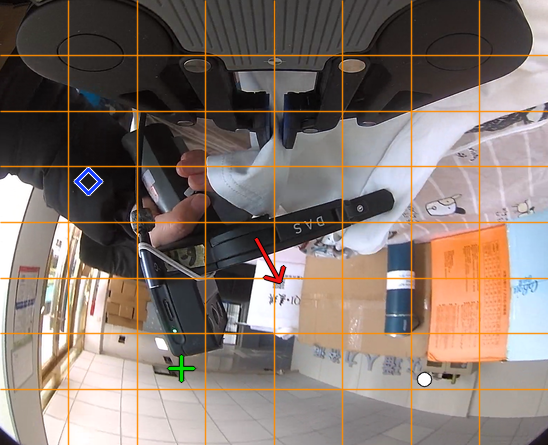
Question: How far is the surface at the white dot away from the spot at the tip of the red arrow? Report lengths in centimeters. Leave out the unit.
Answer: 408.0

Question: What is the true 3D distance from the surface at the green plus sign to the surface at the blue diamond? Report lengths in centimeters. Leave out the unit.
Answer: 573.4

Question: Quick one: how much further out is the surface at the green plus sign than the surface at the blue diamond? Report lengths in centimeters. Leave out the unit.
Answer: 447.6

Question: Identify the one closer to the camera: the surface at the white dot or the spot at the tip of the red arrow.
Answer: spot at the tip of the red arrow

